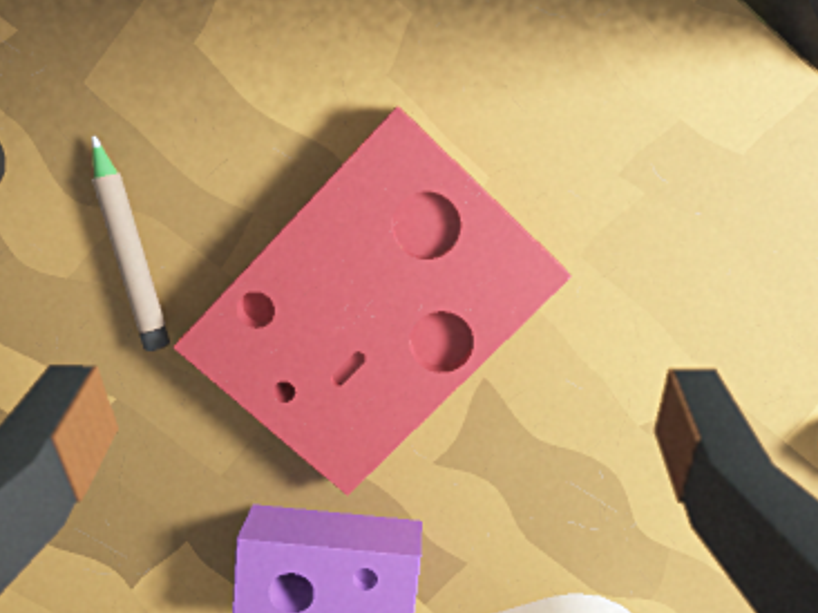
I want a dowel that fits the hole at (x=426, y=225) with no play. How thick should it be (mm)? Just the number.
27
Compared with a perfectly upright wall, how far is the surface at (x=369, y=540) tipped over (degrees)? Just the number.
1
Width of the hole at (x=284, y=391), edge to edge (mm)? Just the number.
10
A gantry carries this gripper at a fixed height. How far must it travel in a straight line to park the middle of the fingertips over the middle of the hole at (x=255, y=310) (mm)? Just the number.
70
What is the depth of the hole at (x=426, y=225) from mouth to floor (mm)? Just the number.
6
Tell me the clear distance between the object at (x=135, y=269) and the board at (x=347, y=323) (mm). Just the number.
7
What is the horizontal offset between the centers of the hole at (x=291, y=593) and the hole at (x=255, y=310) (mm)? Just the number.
124
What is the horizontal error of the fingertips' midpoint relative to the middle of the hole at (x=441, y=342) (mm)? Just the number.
42
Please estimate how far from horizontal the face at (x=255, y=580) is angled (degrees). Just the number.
1
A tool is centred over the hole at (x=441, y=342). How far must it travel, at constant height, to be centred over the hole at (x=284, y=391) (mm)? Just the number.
69
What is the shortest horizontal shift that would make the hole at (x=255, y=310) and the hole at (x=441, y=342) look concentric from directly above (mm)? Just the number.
76
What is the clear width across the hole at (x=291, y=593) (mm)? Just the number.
20
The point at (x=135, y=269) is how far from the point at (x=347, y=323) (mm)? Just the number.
91
